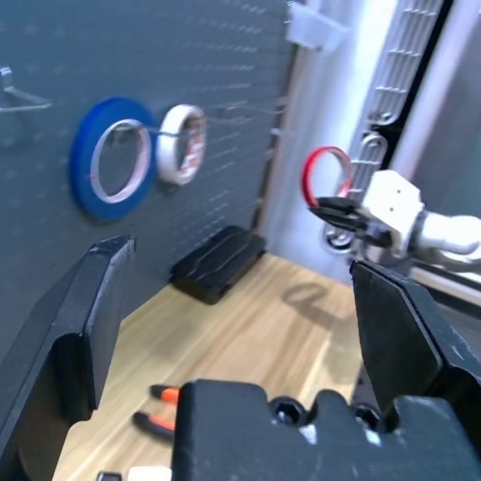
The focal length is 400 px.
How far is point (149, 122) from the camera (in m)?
0.395
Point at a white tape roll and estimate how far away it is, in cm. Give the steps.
Position in the image: (185, 119)
Edges: (175, 183), (188, 105)
Span in the image = √((188 − 175)² + (183 − 105)²) = 79 px
True span ≈ 8.7 cm
Depth = focal length × true span ÷ span in the image = 400 × 8.7 ÷ 79 = 44.1 cm
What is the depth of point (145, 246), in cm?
45.7
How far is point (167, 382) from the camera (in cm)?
44.8
